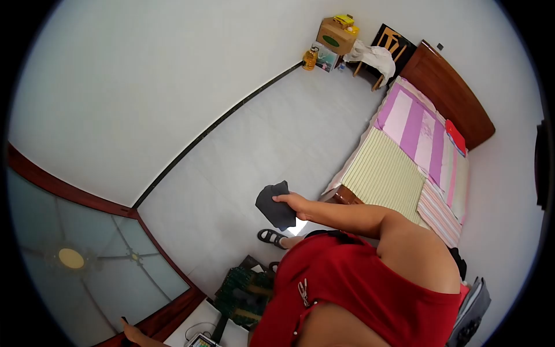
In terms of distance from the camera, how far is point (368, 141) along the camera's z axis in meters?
1.39

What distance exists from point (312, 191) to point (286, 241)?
0.51 m

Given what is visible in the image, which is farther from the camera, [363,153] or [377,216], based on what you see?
[363,153]

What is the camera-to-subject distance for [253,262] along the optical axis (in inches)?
44.85

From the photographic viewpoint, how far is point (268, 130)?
1.64 m

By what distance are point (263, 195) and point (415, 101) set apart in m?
2.42

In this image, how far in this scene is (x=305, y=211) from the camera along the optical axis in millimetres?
467

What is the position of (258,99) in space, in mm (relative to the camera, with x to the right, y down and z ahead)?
(-205, -688, 1814)

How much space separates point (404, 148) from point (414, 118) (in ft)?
1.93

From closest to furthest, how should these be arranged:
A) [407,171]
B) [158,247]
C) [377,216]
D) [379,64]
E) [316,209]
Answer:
[377,216]
[316,209]
[158,247]
[407,171]
[379,64]

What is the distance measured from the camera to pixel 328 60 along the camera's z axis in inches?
79.24

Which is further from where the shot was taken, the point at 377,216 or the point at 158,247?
the point at 158,247

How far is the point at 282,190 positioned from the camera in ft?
1.73

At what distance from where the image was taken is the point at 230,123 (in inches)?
65.64

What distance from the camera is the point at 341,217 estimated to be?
1.350 ft

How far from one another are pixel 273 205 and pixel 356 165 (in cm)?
98.3

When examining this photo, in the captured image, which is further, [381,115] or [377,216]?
[381,115]

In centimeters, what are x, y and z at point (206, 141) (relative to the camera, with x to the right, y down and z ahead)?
(-66.8, -21.1, 156.9)

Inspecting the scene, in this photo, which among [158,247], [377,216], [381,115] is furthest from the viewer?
[381,115]

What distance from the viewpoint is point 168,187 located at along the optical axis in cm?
137.0

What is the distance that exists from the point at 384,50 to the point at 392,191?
1854 mm

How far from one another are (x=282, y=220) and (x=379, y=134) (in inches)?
54.55

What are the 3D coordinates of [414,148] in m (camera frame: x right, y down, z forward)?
(1.429, -0.159, 1.459)
